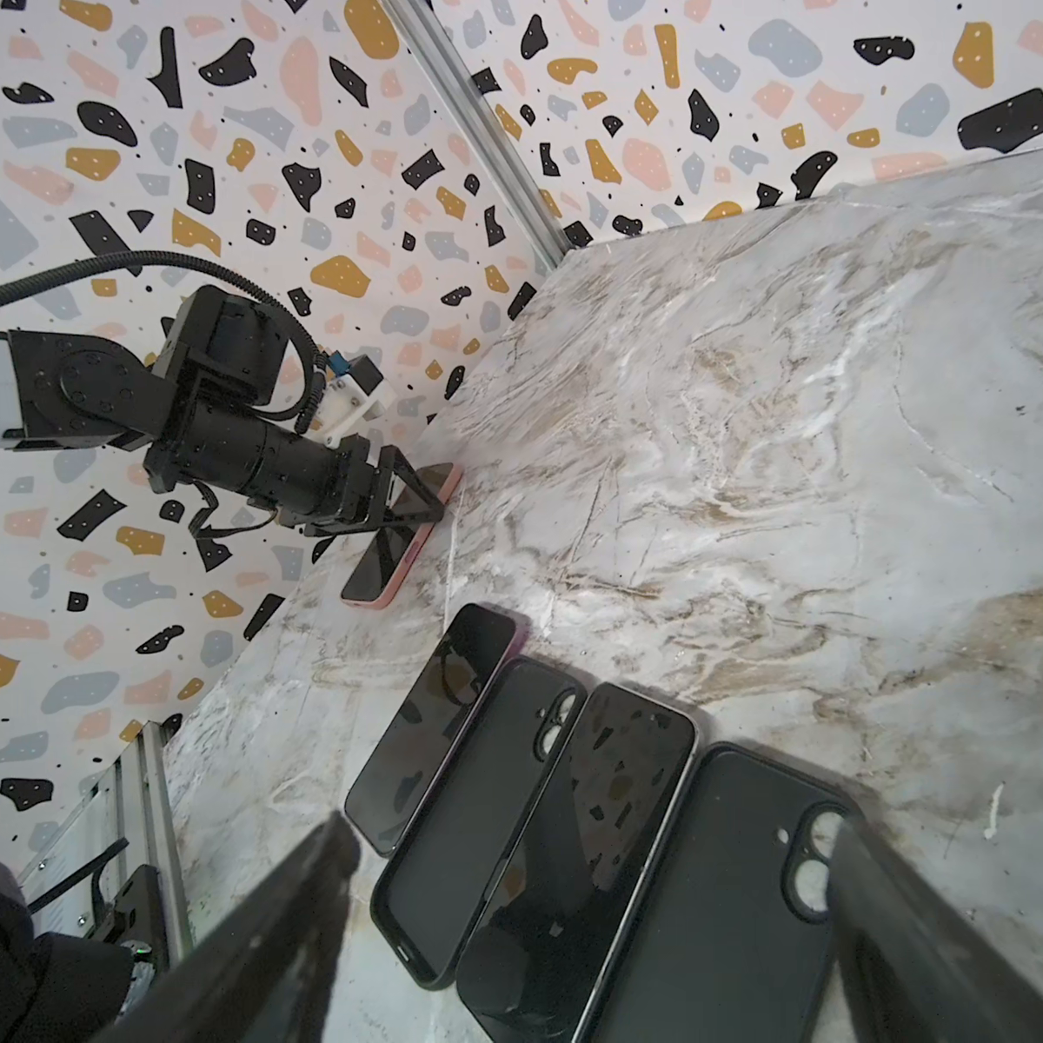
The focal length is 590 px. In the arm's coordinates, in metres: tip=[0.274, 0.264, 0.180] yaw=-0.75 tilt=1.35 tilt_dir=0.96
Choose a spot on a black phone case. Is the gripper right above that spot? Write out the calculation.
Black phone case: pixel (442, 871)
Going straight down, the gripper lands at: (852, 1032)
Error right in the image ≈ -0.185 m
Error up in the image ≈ 0.077 m
Image right, in the arm's axes = (cos(yaw), sin(yaw)) = (cos(-0.75), sin(-0.75)) = (0.732, -0.682)
Image up, in the arm's axes = (-sin(yaw), cos(yaw)) = (0.682, 0.732)
Move = error right · image right + error up · image up = -0.185 · (0.732, -0.682) + 0.077 · (0.682, 0.732) = (-0.083, 0.183) m
Goal = tip + move = (0.274, 0.264) + (-0.083, 0.183) = (0.191, 0.447) m
Length of the move = √((-0.083)² + 0.183²) = 0.201 m
Lined up (within 0.02 m)? 0.201 ≥ 0.02, so no
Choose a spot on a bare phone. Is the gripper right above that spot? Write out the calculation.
Bare phone: pixel (483, 635)
Going straight down, the gripper lands at: (852, 1032)
Error right in the image ≈ -0.170 m
Error up in the image ≈ 0.206 m
Image right, in the arm's axes = (cos(yaw), sin(yaw)) = (cos(-0.75), sin(-0.75)) = (0.732, -0.682)
Image up, in the arm's axes = (-sin(yaw), cos(yaw)) = (0.682, 0.732)
Move = error right · image right + error up · image up = -0.170 · (0.732, -0.682) + 0.206 · (0.682, 0.732) = (0.016, 0.267) m
Goal = tip + move = (0.274, 0.264) + (0.016, 0.267) = (0.290, 0.531) m
Length of the move = √(0.016² + 0.267²) = 0.267 m
Lined up (within 0.02 m)? 0.267 ≥ 0.02, so no
